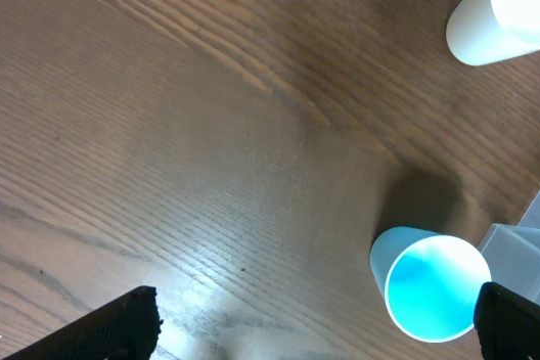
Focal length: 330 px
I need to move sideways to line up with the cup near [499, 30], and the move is 0.13 m to the right.
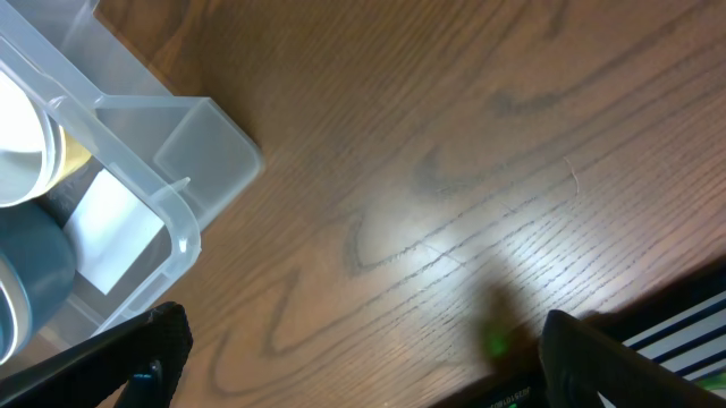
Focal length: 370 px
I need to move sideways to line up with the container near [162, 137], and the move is 0.16 m to the left.
